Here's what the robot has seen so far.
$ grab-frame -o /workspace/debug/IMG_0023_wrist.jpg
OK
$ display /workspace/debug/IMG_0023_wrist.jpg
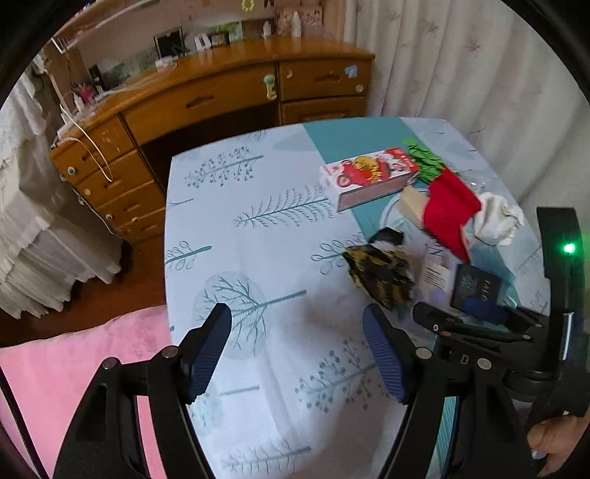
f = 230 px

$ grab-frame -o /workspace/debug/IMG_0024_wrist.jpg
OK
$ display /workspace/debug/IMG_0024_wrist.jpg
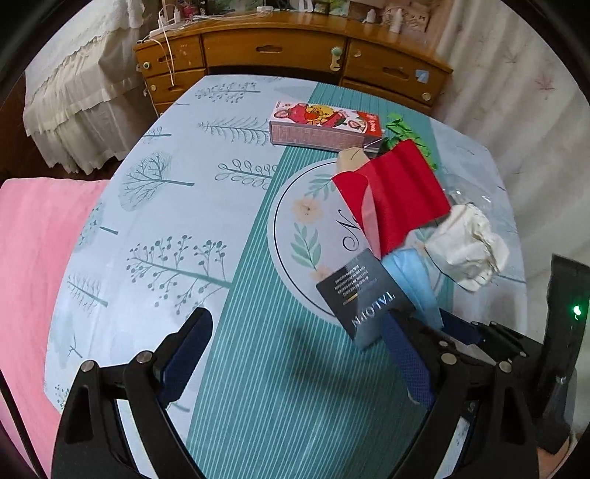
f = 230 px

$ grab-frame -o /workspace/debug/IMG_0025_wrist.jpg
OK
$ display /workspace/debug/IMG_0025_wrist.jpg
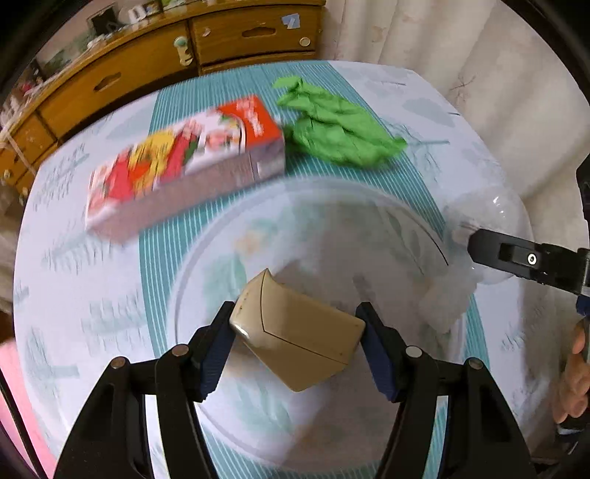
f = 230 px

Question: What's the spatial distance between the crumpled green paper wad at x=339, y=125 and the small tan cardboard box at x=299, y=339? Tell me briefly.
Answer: I get 12.6 centimetres.

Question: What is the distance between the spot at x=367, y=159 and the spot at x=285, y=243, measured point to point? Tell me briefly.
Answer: 7.5 centimetres or so.

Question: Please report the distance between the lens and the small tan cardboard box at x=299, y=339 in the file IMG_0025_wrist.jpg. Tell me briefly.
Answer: 9.5 centimetres.

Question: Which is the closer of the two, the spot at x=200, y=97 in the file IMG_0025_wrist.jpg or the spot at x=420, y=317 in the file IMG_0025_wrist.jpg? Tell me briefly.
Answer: The spot at x=420, y=317 in the file IMG_0025_wrist.jpg is nearer the lens.

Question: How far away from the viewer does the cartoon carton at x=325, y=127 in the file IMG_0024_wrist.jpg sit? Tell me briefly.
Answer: Approximately 23.3 centimetres.

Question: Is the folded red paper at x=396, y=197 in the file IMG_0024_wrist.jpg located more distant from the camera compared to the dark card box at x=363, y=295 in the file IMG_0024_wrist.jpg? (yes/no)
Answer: Yes.

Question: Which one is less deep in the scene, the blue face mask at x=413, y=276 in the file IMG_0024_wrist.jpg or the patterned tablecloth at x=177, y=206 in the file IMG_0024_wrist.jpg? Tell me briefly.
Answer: The blue face mask sits closer.

